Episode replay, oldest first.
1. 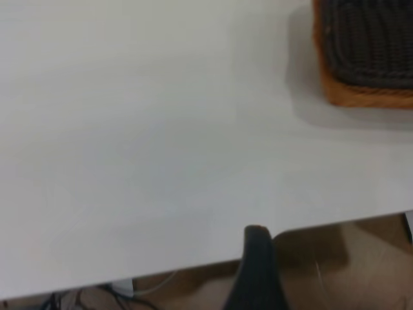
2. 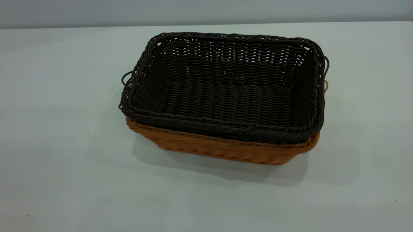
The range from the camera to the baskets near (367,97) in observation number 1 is 50.4cm.
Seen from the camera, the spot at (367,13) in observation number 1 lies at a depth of 53.0cm.
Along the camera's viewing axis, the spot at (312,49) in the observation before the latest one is 60.0cm out.
